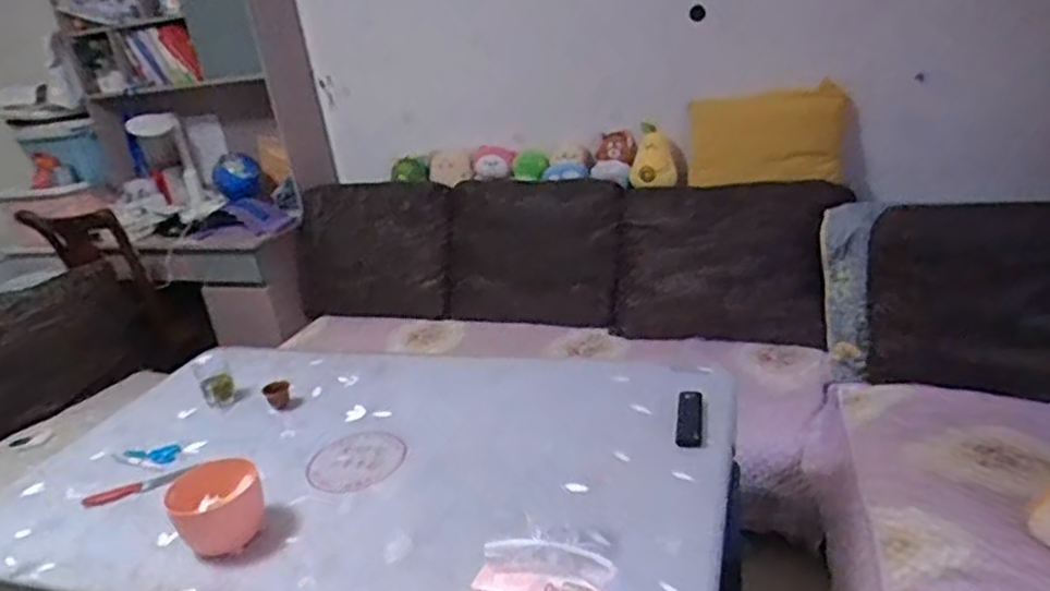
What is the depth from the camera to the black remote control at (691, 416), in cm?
131.1
